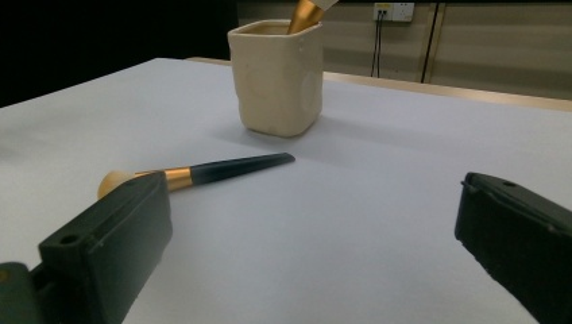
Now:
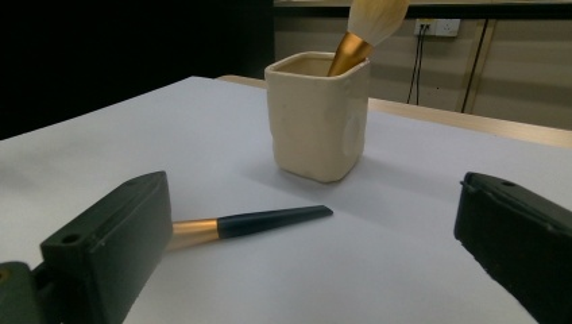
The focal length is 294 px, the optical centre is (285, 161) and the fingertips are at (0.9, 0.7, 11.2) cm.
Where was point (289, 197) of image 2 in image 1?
[255, 150]
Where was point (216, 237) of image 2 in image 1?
[190, 183]
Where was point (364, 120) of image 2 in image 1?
[320, 79]
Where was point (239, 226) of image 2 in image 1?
[210, 172]
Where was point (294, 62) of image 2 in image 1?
[256, 28]
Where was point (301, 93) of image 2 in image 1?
[261, 52]
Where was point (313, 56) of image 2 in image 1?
[272, 23]
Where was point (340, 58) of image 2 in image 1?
[295, 22]
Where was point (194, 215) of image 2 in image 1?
[168, 166]
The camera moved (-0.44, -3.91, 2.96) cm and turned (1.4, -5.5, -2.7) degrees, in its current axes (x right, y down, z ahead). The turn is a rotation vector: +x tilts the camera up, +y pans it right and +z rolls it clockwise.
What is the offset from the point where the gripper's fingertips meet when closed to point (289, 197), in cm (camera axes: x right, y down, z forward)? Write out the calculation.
Same point in image 1: (255, 150)
Lens distortion: small
Corrected for the turn = (255, 150) rotated by (-1.4, 5.5, 2.7) degrees = (284, 156)
Shift in y = 156 - 197 = -41 px
Pixels from centre = 156 - 161 = -5 px
Depth = (focal length * move down - pixels from centre * move ahead) / shift = (294 * (-3.91) - (-5) * 2.96) / (-41) = (-1149.54 - (-14.8)) / (-41) = -1134.74 / (-41) = 27.7 cm
Right of the camera = (x - centre x) * depth / focal length = (289 - 285) * 27.7 / 294 = 0.4 cm
Down from the camera = (y - centre y) * depth / focal length = (197 - 161) * 27.7 / 294 = 3.4 cm
From the fingertips = (right, down, depth) - fingertips = (0.4, 3.4, 27.7) - (0.9, 0.7, 11.2) = (-0.5, 2.7, 16.5) cm
Would the fingertips close on that exact spot? no
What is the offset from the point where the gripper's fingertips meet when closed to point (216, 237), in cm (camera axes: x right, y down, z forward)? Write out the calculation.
Same point in image 1: (190, 183)
Lens distortion: small
Corrected for the turn = (190, 183) rotated by (-1.4, 5.5, 2.7) degrees = (219, 186)
Shift in y = 186 - 237 = -51 px
Pixels from centre = 186 - 161 = 25 px
Depth = (focal length * move down - pixels from centre * move ahead) / shift = (294 * (-3.91) - 25 * 2.96) / (-51) = (-1149.54 - 74) / (-51) = -1223.54 / (-51) = 24.0 cm
Right of the camera = (x - centre x) * depth / focal length = (216 - 285) * 24.0 / 294 = -5.6 cm
Down from the camera = (y - centre y) * depth / focal length = (237 - 161) * 24.0 / 294 = 6.2 cm
From the fingertips = (right, down, depth) - fingertips = (-5.6, 6.2, 24.0) - (0.9, 0.7, 11.2) = (-6.5, 5.5, 12.8) cm
Would the fingertips close on that exact spot? no
